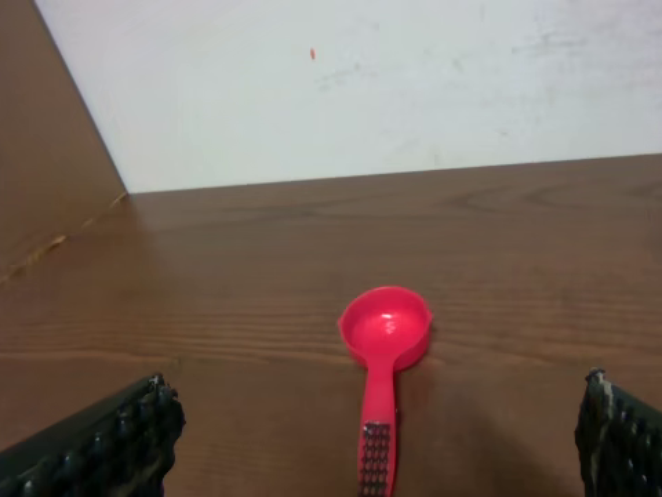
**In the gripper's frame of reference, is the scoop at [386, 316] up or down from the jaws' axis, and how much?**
13.0 cm down

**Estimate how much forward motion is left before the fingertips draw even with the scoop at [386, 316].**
about 22.2 cm

